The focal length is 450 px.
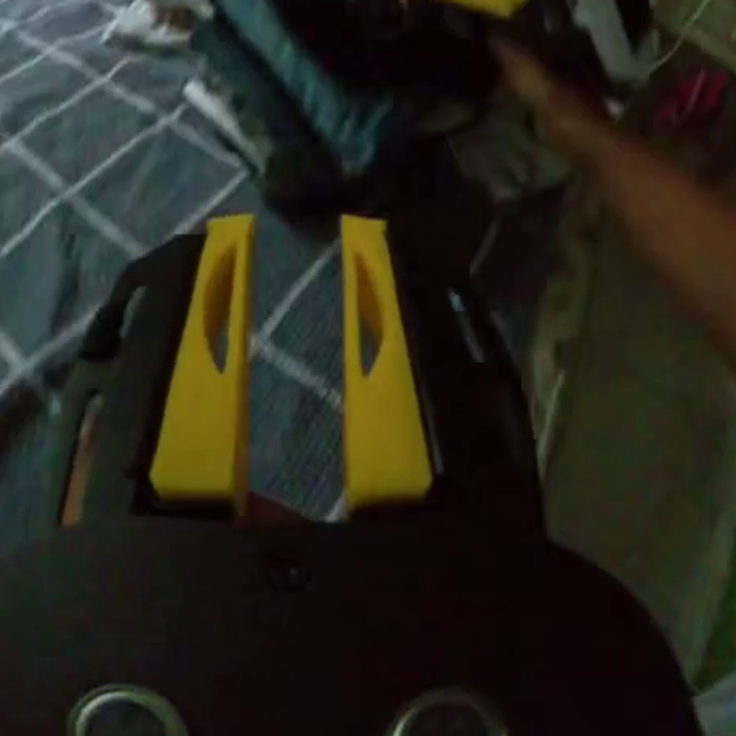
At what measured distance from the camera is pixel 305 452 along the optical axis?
45.9 centimetres

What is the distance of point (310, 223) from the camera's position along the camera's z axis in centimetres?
55.1

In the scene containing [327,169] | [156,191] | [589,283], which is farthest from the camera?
[589,283]

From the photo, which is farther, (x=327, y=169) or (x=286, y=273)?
(x=286, y=273)

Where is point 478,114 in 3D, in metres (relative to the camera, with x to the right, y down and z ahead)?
(0.155, -0.315, 0.520)

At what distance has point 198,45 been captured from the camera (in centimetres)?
44.3

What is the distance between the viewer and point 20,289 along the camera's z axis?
420 millimetres

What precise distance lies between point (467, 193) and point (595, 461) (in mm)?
411

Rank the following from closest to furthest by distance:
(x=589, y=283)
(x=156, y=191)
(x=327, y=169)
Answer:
(x=327, y=169)
(x=156, y=191)
(x=589, y=283)

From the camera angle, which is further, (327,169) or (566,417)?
(566,417)

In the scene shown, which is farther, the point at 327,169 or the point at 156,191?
the point at 156,191

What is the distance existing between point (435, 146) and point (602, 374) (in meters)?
0.407

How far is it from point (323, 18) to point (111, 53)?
0.489 metres

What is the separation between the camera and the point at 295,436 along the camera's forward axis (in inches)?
18.17

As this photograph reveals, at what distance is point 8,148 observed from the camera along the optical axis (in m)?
0.466

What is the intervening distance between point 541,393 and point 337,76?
0.444m

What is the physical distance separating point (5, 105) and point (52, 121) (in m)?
0.114

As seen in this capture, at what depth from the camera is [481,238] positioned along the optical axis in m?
0.614

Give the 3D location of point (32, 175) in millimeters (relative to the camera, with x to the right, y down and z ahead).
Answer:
(-456, -234, 466)

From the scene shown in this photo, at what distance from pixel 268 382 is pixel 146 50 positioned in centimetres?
62.6

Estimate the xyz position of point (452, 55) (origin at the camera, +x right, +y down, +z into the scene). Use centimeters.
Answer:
(10.0, -31.0, 38.9)

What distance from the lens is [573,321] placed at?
0.621 m

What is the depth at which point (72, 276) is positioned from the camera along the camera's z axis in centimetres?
44.6
